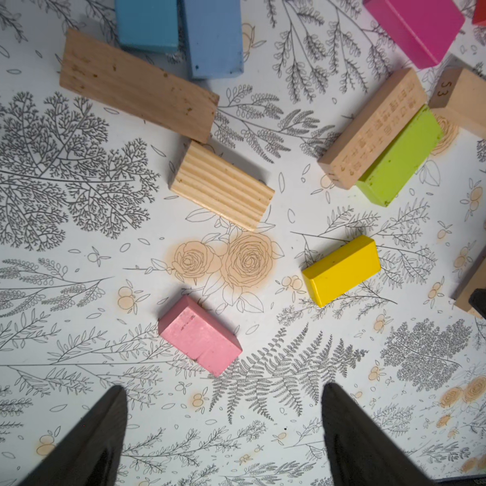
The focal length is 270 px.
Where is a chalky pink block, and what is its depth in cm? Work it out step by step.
Position in the image: (197, 335)
Endpoints: (168, 310), (232, 362)
Size in pixels = √((232 - 168)² + (362 - 310)²) = 82 px
Real size ≈ 6.3 cm
Distance from the camera = focal length × real size / size in pixels = 270 × 6.3 / 82 = 20.7 cm
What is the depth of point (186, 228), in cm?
18.0
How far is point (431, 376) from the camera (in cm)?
30.6
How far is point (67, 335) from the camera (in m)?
0.183
